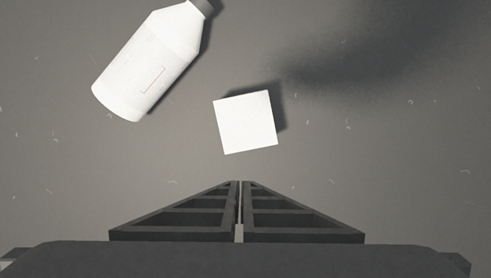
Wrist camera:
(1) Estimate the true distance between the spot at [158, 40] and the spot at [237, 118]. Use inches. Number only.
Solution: 4
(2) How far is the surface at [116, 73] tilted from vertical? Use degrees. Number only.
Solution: 70
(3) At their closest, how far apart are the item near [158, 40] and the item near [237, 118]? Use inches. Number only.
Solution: 2
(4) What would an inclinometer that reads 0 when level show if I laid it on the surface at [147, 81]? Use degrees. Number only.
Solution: 35
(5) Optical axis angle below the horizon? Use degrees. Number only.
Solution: 80
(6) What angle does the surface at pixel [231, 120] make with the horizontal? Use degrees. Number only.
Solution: 0
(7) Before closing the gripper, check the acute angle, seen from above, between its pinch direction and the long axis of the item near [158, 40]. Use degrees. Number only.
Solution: 48
